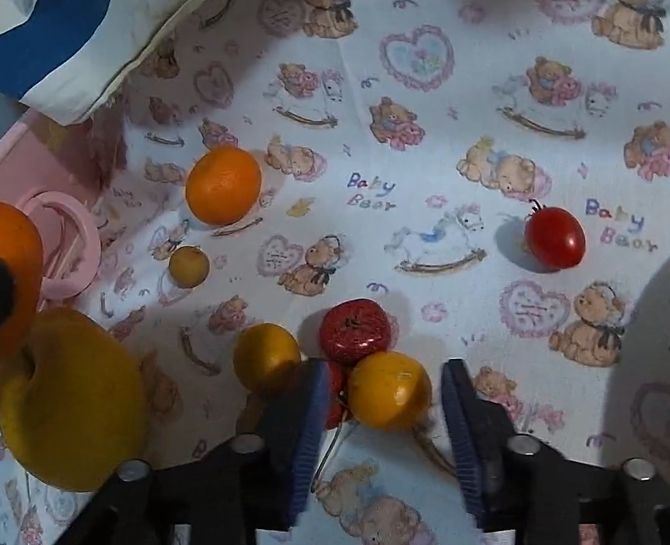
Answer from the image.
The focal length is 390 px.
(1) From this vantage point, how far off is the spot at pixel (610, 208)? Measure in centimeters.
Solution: about 15 cm
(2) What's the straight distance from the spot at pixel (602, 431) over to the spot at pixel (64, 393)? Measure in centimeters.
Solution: about 20 cm
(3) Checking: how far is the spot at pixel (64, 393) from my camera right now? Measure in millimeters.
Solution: about 127 mm
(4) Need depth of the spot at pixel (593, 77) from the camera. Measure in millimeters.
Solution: about 117 mm
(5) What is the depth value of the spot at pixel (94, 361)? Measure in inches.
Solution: about 6 in
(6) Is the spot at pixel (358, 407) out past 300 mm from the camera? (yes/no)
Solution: no
